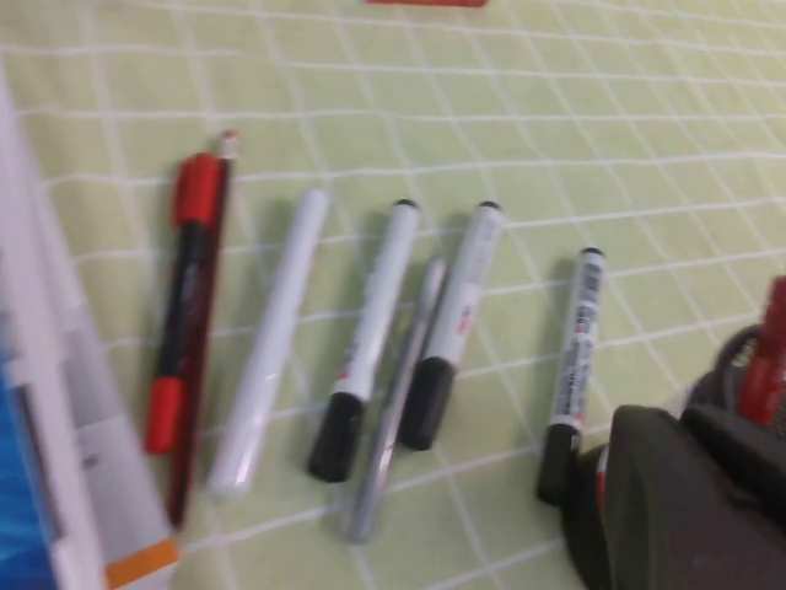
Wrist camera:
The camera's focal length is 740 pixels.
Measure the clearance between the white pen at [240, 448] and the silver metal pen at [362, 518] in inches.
1.5 in

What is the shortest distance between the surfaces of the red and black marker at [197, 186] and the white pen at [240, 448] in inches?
0.6 in

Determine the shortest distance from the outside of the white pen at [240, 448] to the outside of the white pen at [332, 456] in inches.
0.7 in

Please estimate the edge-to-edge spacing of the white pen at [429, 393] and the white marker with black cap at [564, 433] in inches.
1.7 in

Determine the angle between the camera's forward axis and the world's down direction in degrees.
41 degrees

